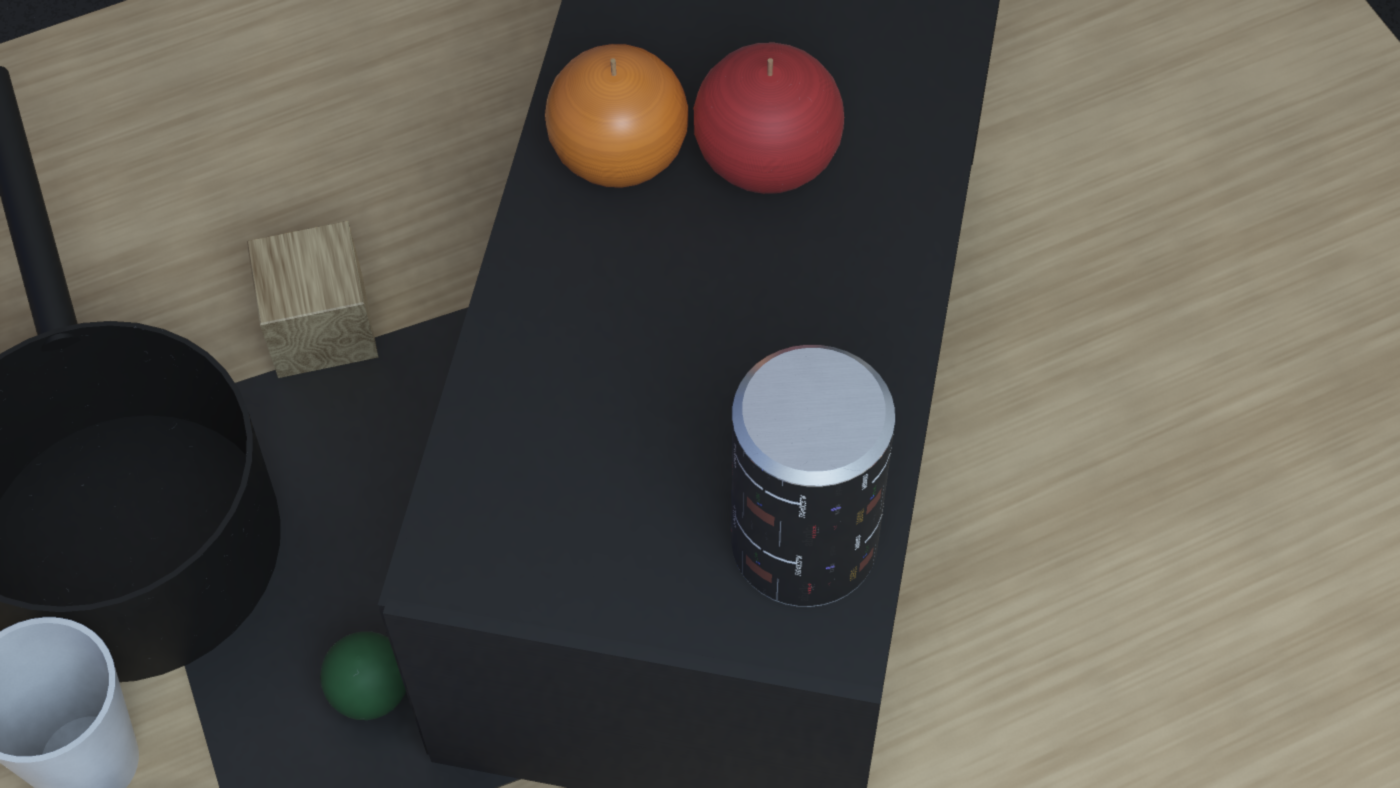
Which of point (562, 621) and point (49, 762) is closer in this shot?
point (562, 621)

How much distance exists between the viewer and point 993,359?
1.236 meters

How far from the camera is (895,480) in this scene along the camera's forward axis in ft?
3.236

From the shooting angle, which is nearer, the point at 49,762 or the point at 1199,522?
the point at 49,762

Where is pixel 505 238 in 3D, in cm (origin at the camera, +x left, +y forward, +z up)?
(9.6, 105.8, 7.7)

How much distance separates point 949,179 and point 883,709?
280 mm

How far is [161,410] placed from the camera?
1.209 m

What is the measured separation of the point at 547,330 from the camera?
3.379 ft

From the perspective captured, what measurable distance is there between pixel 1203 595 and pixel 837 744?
280 mm

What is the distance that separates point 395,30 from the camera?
136.6cm

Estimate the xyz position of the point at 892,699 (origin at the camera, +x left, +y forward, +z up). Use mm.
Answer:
(-102, 1130, -161)

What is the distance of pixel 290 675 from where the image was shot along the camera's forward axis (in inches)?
44.79

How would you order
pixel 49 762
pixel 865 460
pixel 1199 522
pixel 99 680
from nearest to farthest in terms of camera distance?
1. pixel 865 460
2. pixel 49 762
3. pixel 99 680
4. pixel 1199 522

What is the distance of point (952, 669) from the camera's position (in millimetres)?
1138

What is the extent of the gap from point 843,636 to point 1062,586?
0.831 feet

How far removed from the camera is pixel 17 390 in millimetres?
1154

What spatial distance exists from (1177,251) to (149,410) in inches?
23.84
